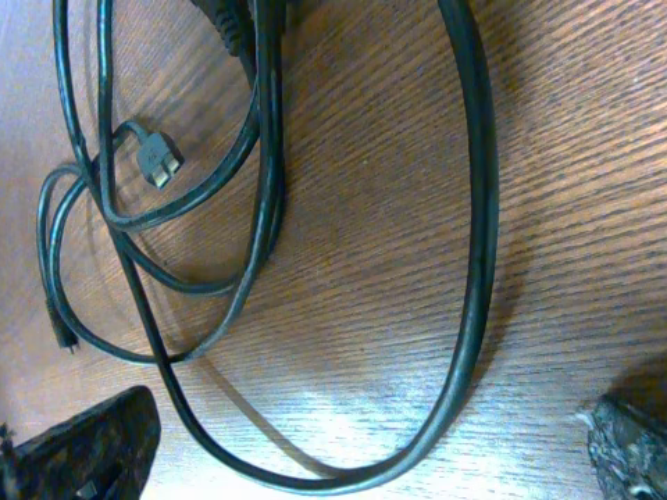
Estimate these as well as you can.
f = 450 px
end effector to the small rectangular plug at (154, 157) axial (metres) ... 0.11
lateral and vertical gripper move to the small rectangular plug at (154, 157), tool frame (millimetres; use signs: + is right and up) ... (-95, 28)
